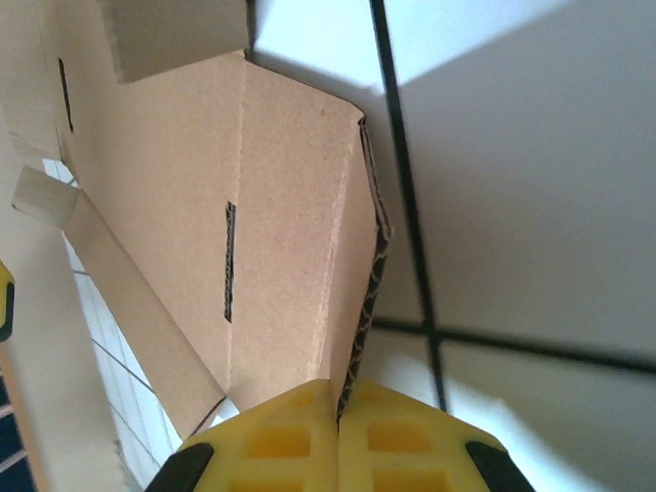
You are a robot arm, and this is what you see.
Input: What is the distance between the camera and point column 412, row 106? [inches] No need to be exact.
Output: 3 in
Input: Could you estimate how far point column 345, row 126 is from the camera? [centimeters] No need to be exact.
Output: 10 cm
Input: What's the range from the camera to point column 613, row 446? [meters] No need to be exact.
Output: 0.07 m
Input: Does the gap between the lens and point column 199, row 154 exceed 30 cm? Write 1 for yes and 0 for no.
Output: 0
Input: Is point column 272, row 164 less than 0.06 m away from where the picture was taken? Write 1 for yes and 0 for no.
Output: 0
